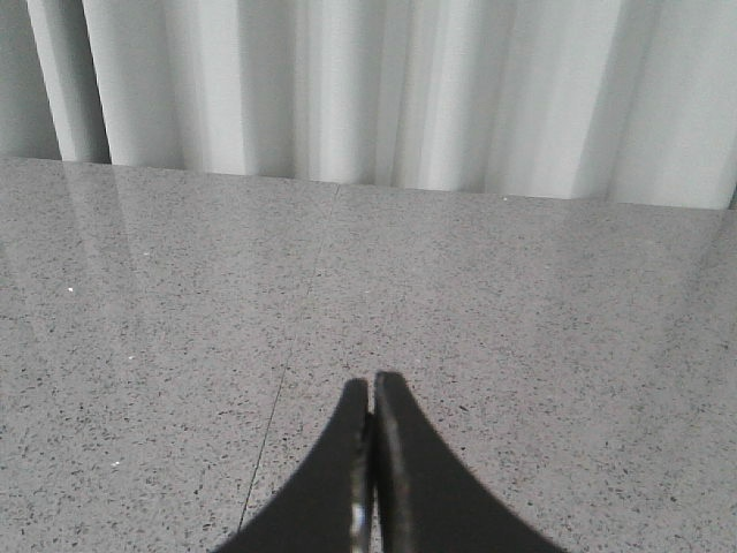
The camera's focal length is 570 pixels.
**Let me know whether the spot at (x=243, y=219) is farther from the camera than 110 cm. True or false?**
false

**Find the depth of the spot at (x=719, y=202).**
67.6 cm

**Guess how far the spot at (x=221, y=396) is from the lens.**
37.4 cm

